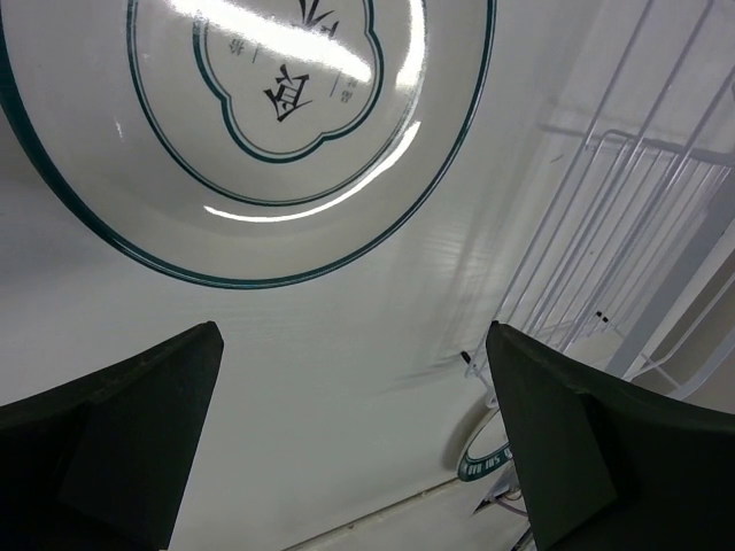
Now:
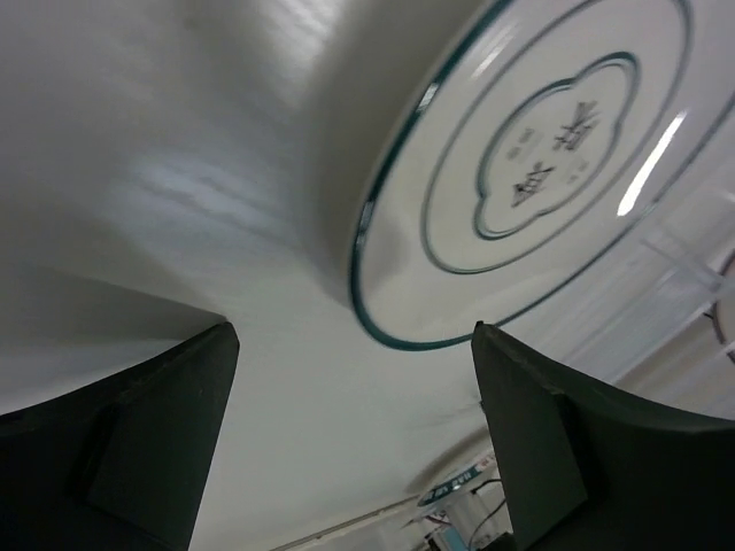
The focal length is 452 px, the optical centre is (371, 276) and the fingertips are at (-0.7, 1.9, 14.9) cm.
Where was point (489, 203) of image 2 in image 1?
[236, 109]
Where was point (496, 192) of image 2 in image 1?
[237, 94]
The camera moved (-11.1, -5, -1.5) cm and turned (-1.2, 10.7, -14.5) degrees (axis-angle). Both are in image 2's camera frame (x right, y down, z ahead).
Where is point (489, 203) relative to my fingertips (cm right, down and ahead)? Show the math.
Same point in image 1: (236, 109)
Lens distortion: small
Without the rotation = (236, 109) rotated by (1.2, -10.7, 14.5) degrees = (190, 44)
Disparity in x = 190 − 489 = -299 px
Pixels from centre = 190 − 371 = -181 px
Depth = (focal length × move right − pixels from centre × move ahead) / disparity = (452 × (-11.1) − (-181) × (-1.5)) / (-299) = (-5017.2 − 271.5) / (-299) = -5288.7 / (-299) = 17.7 cm
Right of the camera = (x − centre x) × depth / focal length = (489 − 371) × 17.7 / 452 = 4.6 cm
Down from the camera = (y − centre y) × depth / focal length = (203 − 276) × 17.7 / 452 = -2.9 cm
From the fingertips = (right, down, depth) − fingertips = (4.6, -2.9, 17.7) − (-0.7, 1.9, 14.9) = (5.3, -4.8, 2.8) cm
Between the fingers? no
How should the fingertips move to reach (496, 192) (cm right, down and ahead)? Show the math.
Same point in image 1: (237, 94)
Lens distortion: small
Without the rotation = (237, 94) rotated by (1.2, -10.7, 14.5) degrees = (195, 29)
Disparity in x = 195 − 496 = -301 px
Pixels from centre = 195 − 371 = -176 px
Depth = (focal length × move right − pixels from centre × move ahead) / disparity = (452 × (-11.1) − (-176) × (-1.5)) / (-301) = (-5017.2 − 264) / (-301) = -5281.2 / (-301) = 17.5 cm
Right of the camera = (x − centre x) × depth / focal length = (496 − 371) × 17.5 / 452 = 4.8 cm
Down from the camera = (y − centre y) × depth / focal length = (192 − 276) × 17.5 / 452 = -3.3 cm
From the fingertips = (right, down, depth) − fingertips = (4.8, -3.3, 17.5) − (-0.7, 1.9, 14.9) = (5.5, -5.2, 2.6) cm
Between the fingers? no
